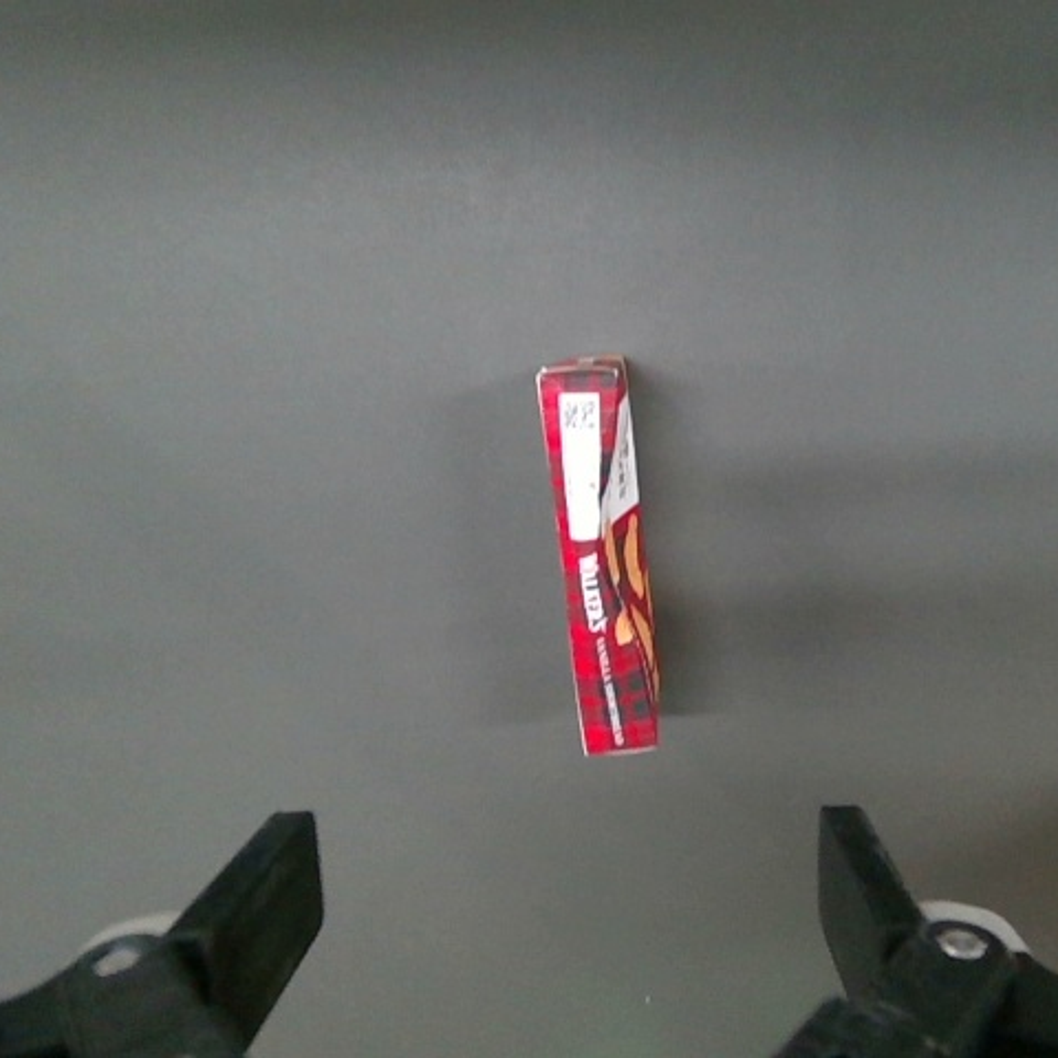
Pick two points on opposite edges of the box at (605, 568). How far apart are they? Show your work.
Physical span ≈ 20.9 cm
Edge pixels: (579, 359), (628, 750)
Apparent span = √((628 − 579)² + (750 − 359)²) = 394 px
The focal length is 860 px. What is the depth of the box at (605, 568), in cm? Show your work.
Distance from the camera = focal length × physical span ÷ apparent span = 860 × 20.9 ÷ 394 = 45.6 cm
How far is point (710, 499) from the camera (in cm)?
53.5
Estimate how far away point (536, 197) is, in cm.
49.3
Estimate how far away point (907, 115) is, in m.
0.47
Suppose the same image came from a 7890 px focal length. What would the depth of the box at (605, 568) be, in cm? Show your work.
Distance from the camera = focal length × physical span ÷ apparent span = 7890 × 20.9 ÷ 394 = 418.5 cm
